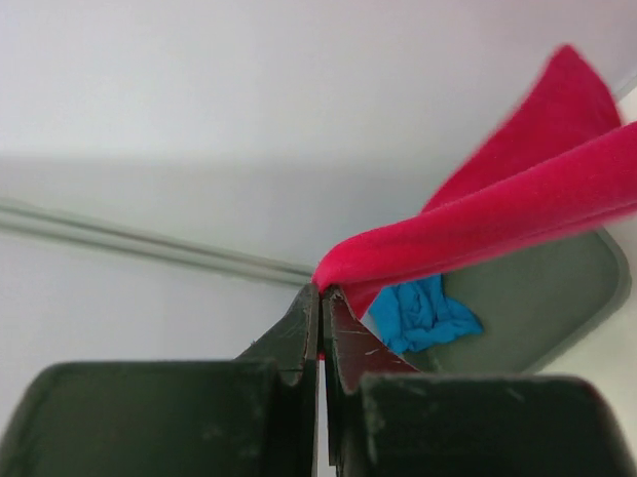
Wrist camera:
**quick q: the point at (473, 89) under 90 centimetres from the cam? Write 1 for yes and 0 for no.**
1

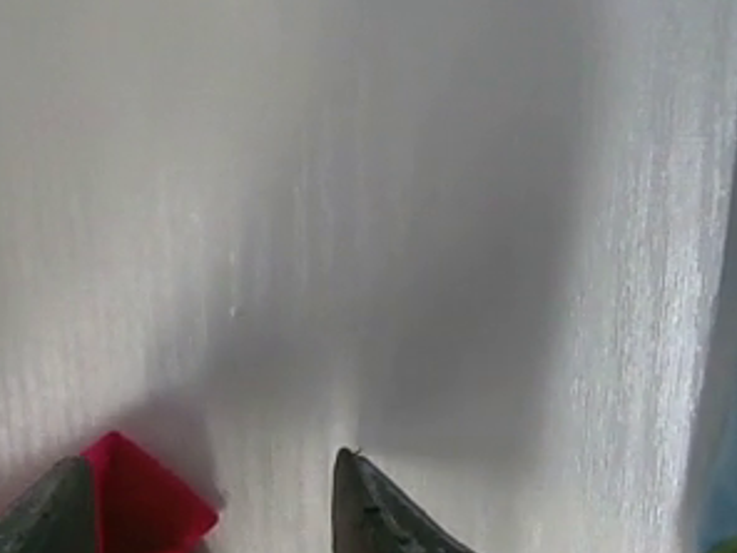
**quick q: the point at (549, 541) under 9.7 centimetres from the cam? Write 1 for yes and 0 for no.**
0

